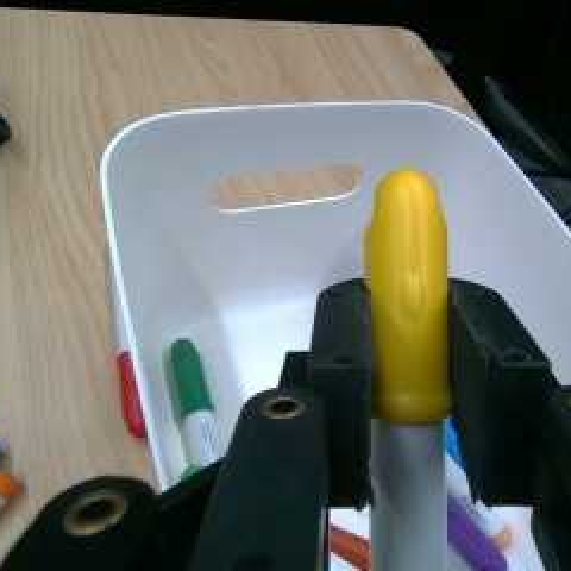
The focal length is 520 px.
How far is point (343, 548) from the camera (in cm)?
25.1
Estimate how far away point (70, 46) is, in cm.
43.6
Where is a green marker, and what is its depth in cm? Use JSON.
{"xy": [184, 358], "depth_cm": 28.3}
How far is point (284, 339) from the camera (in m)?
0.322
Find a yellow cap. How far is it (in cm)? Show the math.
Position in the image: (405, 234)
Opposite edges: (372, 297), (446, 295)
Apparent size = √((446 − 372)² + (297 − 295)²) = 74 px
Physical size ≈ 1.4 cm
Depth = focal length × physical size ÷ apparent size = 520 × 1.4 ÷ 74 = 9.8 cm
